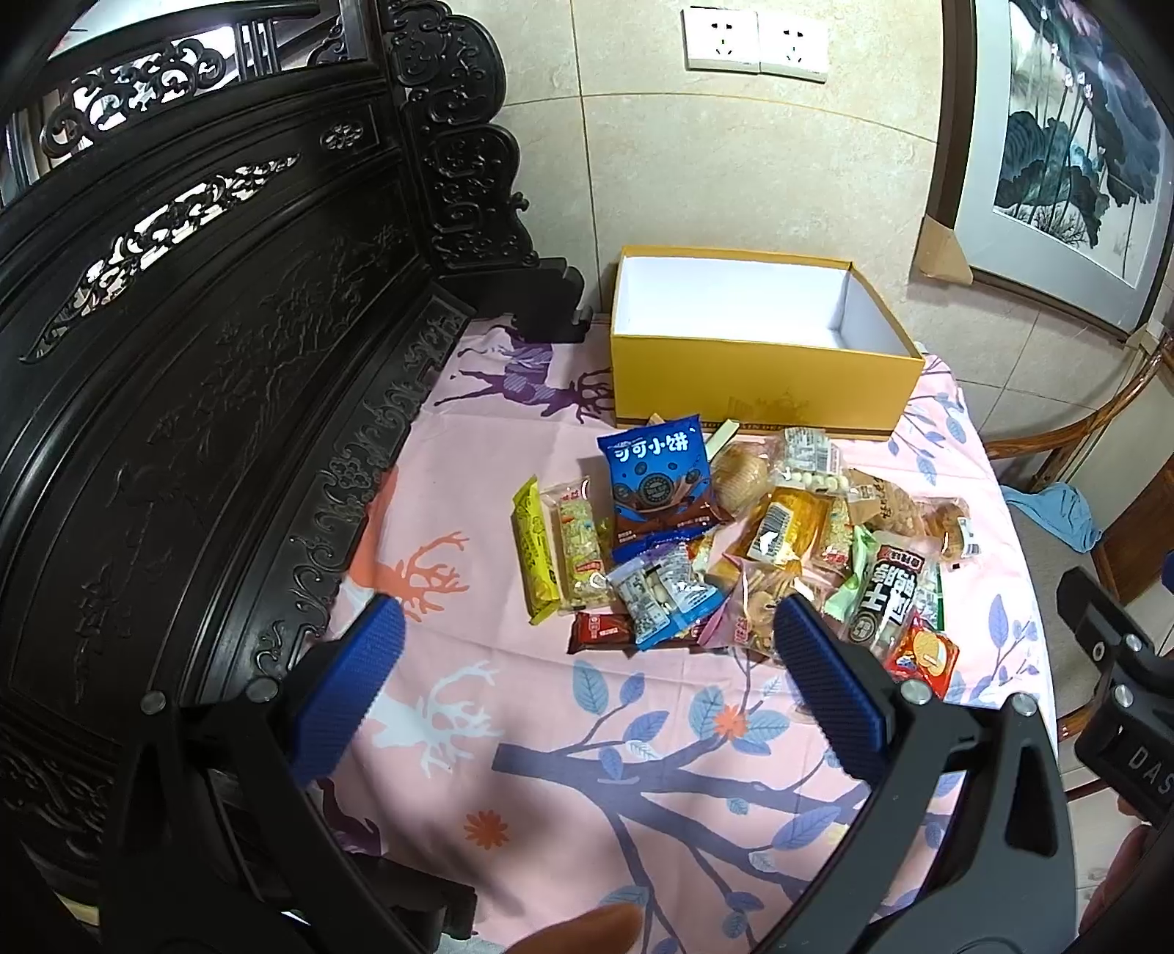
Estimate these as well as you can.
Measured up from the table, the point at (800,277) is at 8.6 cm.
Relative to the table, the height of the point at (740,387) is 6.6 cm.
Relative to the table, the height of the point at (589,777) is 0.0 cm.
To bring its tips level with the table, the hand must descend 22.4 cm.
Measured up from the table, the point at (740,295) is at 4.8 cm.
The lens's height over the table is 34.5 cm.
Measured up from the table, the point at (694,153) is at 24.1 cm.
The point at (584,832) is 0.0 cm above the table.
